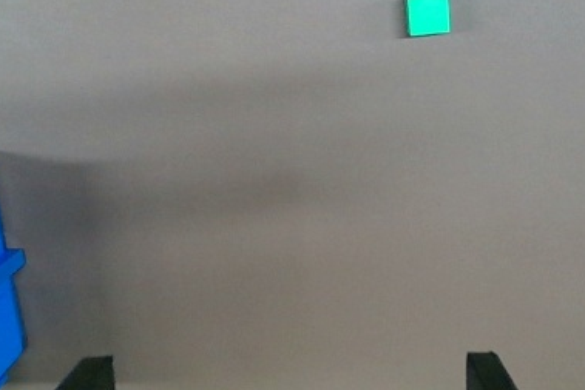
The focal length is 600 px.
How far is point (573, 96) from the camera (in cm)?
56.9
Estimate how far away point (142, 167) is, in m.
0.613
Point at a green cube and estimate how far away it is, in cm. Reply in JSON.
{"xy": [428, 10], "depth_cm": 52.9}
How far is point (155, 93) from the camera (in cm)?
59.1
